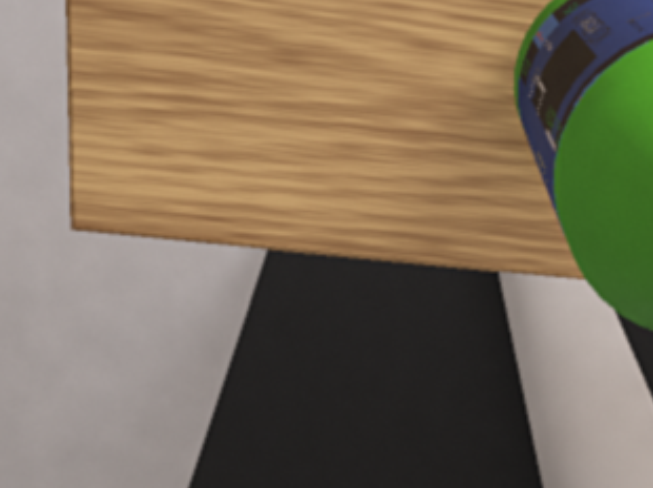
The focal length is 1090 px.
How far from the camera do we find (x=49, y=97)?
1.278m

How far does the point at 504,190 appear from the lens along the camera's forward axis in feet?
1.123

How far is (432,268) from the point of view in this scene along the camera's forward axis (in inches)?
45.23

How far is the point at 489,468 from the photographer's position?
2.571ft

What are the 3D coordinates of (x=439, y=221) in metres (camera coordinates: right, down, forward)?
(0.036, -0.007, 0.348)

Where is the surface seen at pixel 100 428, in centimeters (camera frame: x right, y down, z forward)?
(-28.7, 23.6, 142.4)

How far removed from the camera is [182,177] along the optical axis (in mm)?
349

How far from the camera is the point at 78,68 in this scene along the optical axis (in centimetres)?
33.9

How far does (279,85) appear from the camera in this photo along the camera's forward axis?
1.103 feet

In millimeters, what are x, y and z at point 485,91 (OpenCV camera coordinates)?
(48, -46, 332)

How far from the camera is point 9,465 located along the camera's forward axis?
57.18 inches

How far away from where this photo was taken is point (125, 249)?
1.336 m
